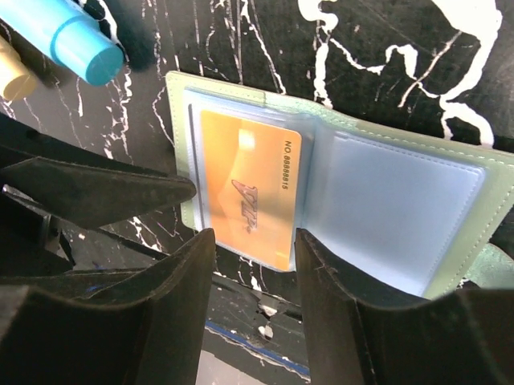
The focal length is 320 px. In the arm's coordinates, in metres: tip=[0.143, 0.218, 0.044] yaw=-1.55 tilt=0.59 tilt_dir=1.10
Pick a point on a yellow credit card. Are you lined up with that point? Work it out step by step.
Yellow credit card: pixel (250, 156)
Where the gripper would land: (273, 215)
Offset right in the picture ~ -0.013 m
Offset up in the picture ~ 0.030 m
Picture right, in the arm's axes = (cos(yaw), sin(yaw)) = (cos(-1.55), sin(-1.55)) = (0.021, -1.000)
Picture up, in the arm's axes = (-sin(yaw), cos(yaw)) = (1.000, 0.021)
Move = offset right * picture right + offset up * picture up = -0.013 * (0.021, -1.000) + 0.030 * (1.000, 0.021) = (0.030, 0.014) m
New position = tip + move = (0.143, 0.218) + (0.030, 0.014) = (0.173, 0.232) m
Distance to move = sqrt(0.030**2 + 0.014**2) = 0.033 m
Lined up (within 0.02 m)? 0.033 >= 0.02, so no
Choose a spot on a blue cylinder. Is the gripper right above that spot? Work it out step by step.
Blue cylinder: pixel (56, 26)
Where the gripper would land: (273, 215)
Offset right in the picture ~ -0.112 m
Offset up in the picture ~ 0.083 m
Picture right, in the arm's axes = (cos(yaw), sin(yaw)) = (cos(-1.55), sin(-1.55)) = (0.021, -1.000)
Picture up, in the arm's axes = (-sin(yaw), cos(yaw)) = (1.000, 0.021)
Move = offset right * picture right + offset up * picture up = -0.112 * (0.021, -1.000) + 0.083 * (1.000, 0.021) = (0.081, 0.114) m
New position = tip + move = (0.143, 0.218) + (0.081, 0.114) = (0.224, 0.332) m
Distance to move = sqrt(0.081**2 + 0.114**2) = 0.140 m
Lined up (within 0.02 m)? 0.140 >= 0.02, so no
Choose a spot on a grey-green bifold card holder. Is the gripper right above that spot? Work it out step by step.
Grey-green bifold card holder: pixel (407, 204)
Where the gripper would land: (273, 215)
Offset right in the picture ~ 0.059 m
Offset up in the picture ~ 0.027 m
Picture right, in the arm's axes = (cos(yaw), sin(yaw)) = (cos(-1.55), sin(-1.55)) = (0.021, -1.000)
Picture up, in the arm's axes = (-sin(yaw), cos(yaw)) = (1.000, 0.021)
Move = offset right * picture right + offset up * picture up = 0.059 * (0.021, -1.000) + 0.027 * (1.000, 0.021) = (0.028, -0.058) m
New position = tip + move = (0.143, 0.218) + (0.028, -0.058) = (0.171, 0.160) m
Distance to move = sqrt(0.028**2 + (-0.058)**2) = 0.064 m
Lined up (within 0.02 m)? 0.064 >= 0.02, so no
